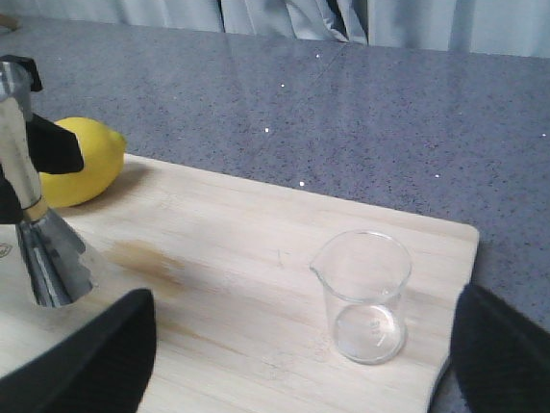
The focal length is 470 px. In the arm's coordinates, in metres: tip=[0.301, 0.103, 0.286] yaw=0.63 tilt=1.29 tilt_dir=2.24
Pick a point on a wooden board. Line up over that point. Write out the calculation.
Wooden board: at (223, 245)
Where the gripper would land: below the picture
Gap right in the picture ≈ -0.085 m
Gap up in the picture ≈ 0.188 m
Picture right, in the arm's axes = (cos(yaw), sin(yaw)) = (cos(0.63), sin(0.63)) = (0.808, 0.589)
Picture up, in the arm's axes = (-sin(yaw), cos(yaw)) = (-0.589, 0.808)
Move = gap right · picture right + gap up · picture up = -0.085 · (0.808, 0.589) + 0.188 · (-0.589, 0.808) = (-0.179, 0.102) m
New position = tip + move = (0.301, 0.103) + (-0.179, 0.102) = (0.122, 0.205) m
Distance to move = √((-0.179)² + 0.102²) = 0.206 m
Lined up before moving (within 0.02 m)? 0.206 ≥ 0.02, so no
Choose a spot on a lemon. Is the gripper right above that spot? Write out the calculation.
Lemon: at (101, 143)
Where the gripper would land: below the picture
Gap right in the picture ≈ -0.180 m
Gap up in the picture ≈ 0.262 m
Picture right, in the arm's axes = (cos(yaw), sin(yaw)) = (cos(0.63), sin(0.63)) = (0.808, 0.589)
Picture up, in the arm's axes = (-sin(yaw), cos(yaw)) = (-0.589, 0.808)
Move = gap right · picture right + gap up · picture up = -0.180 · (0.808, 0.589) + 0.262 · (-0.589, 0.808) = (-0.300, 0.106) m
New position = tip + move = (0.301, 0.103) + (-0.300, 0.106) = (0.001, 0.209) m
Distance to move = √((-0.300)² + 0.106²) = 0.318 m
Lined up (within 0.02 m)? 0.318 ≥ 0.02, so no
